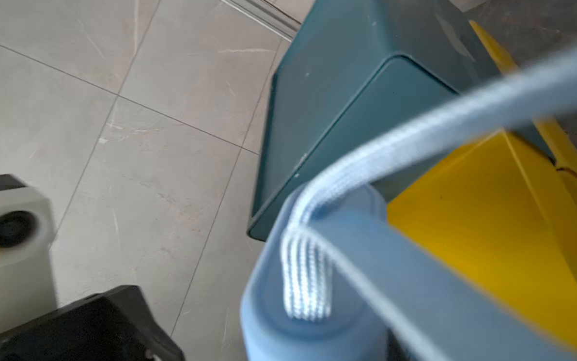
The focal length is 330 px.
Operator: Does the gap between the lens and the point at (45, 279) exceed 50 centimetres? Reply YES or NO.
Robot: NO
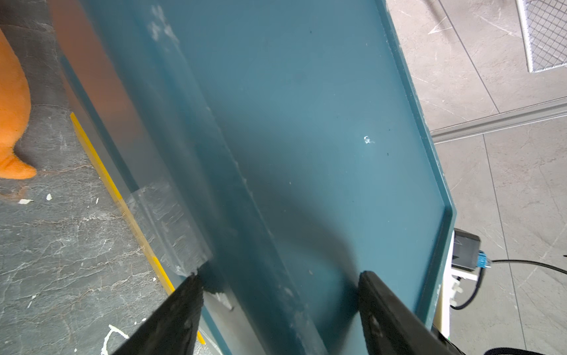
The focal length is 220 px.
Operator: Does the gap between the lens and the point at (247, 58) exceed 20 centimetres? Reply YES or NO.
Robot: NO
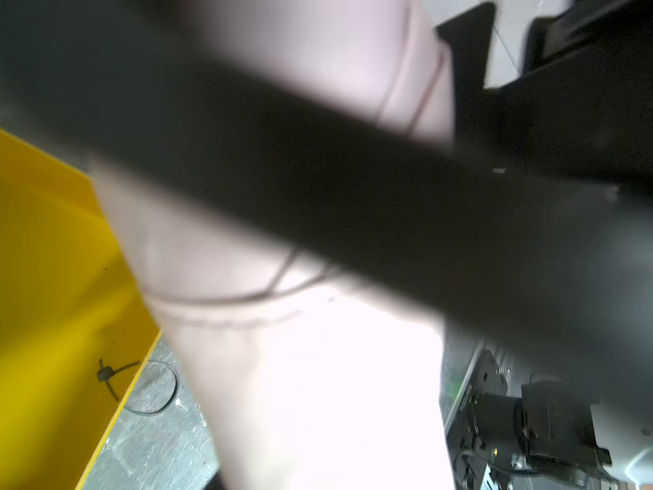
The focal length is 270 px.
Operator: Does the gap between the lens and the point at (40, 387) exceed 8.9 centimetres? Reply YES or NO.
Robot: YES
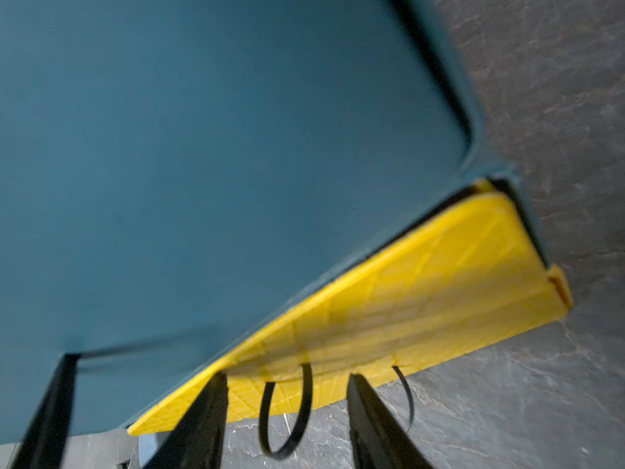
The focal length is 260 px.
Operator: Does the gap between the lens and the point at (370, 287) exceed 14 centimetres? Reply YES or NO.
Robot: NO
